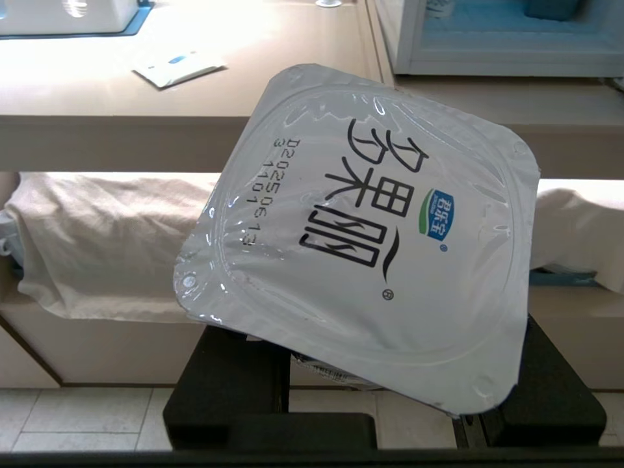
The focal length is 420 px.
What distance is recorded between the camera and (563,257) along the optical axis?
0.927m

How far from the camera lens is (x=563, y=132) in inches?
23.25

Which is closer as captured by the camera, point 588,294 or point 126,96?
point 126,96

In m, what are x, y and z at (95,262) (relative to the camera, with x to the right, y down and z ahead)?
(-0.490, 0.064, 0.969)

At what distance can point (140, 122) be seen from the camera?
0.601 meters

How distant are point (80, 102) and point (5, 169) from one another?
0.171 m

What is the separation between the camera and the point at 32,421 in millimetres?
1200

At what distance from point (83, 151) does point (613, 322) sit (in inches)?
44.96

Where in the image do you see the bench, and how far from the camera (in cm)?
(99,136), 61.9 cm

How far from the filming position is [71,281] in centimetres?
98.0

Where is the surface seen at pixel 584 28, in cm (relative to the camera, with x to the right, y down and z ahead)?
(45.0, -33.9, 68.4)

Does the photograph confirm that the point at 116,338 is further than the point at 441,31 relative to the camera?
Yes

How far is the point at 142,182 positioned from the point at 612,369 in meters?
1.293

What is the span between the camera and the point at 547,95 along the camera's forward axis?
63.4cm

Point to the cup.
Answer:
(361, 228)

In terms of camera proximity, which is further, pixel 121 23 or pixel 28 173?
pixel 28 173

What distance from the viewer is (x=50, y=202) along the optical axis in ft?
3.114

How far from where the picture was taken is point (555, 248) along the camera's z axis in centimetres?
90.3

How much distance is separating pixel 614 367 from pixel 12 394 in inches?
66.80
